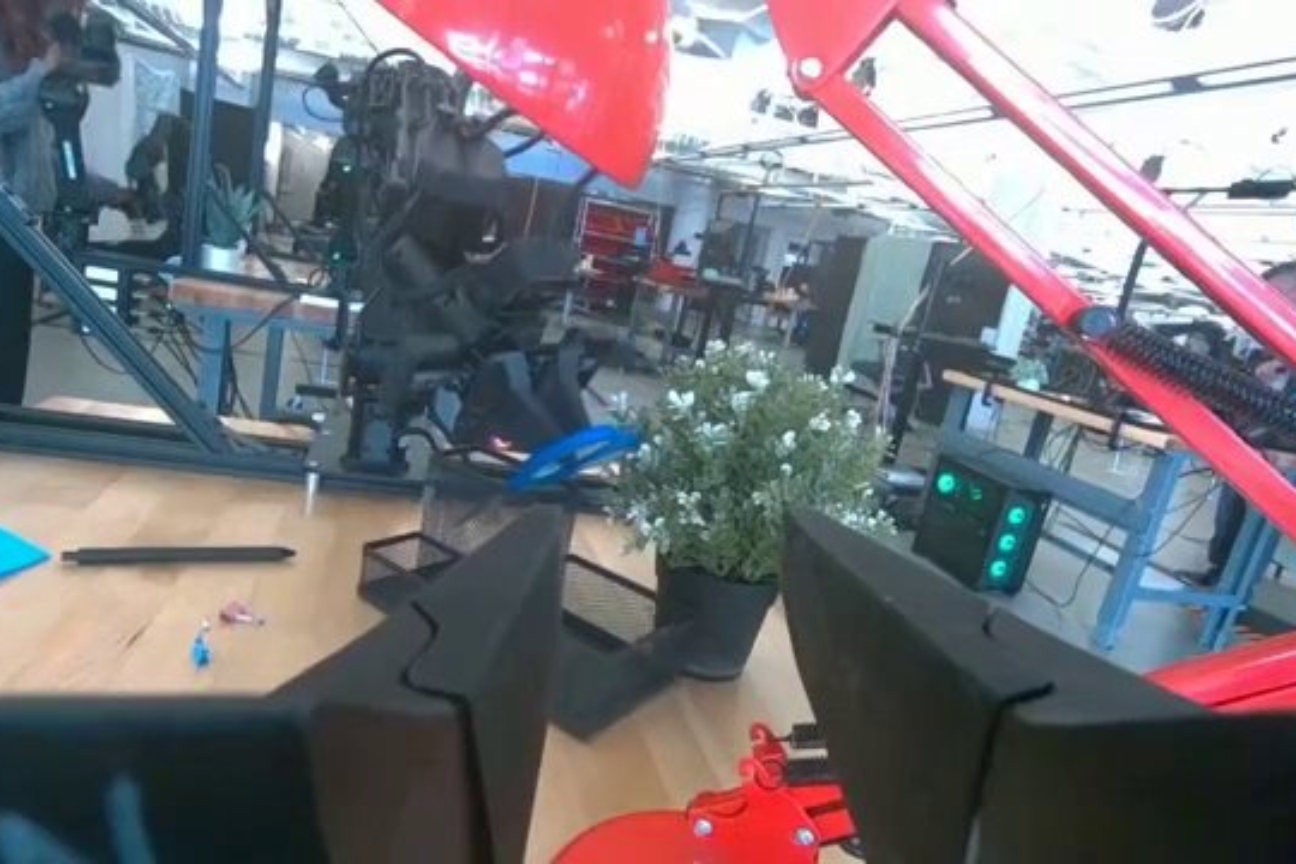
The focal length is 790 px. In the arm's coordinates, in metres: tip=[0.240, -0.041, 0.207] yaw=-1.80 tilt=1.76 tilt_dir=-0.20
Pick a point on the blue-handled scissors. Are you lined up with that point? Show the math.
Blue-handled scissors: pixel (601, 442)
Spot straight below the gripper: below the picture
Error right in the picture: about 0.005 m
Error up in the picture: about 0.379 m
Picture right, in the arm's axes = (cos(yaw), sin(yaw)) = (cos(-1.80), sin(-1.80)) = (-0.227, -0.974)
Picture up, in the arm's axes = (-sin(yaw), cos(yaw)) = (0.974, -0.227)
Move = error right * picture right + error up * picture up = 0.005 * (-0.227, -0.974) + 0.379 * (0.974, -0.227) = (0.368, -0.091) m
Target = tip + move = (0.240, -0.041) + (0.368, -0.091) = (0.608, -0.132) m
Length of the move = sqrt(0.368^2 + (-0.091)^2) = 0.379 m
Lined up (within 0.02 m)? 0.379 >= 0.02, so no
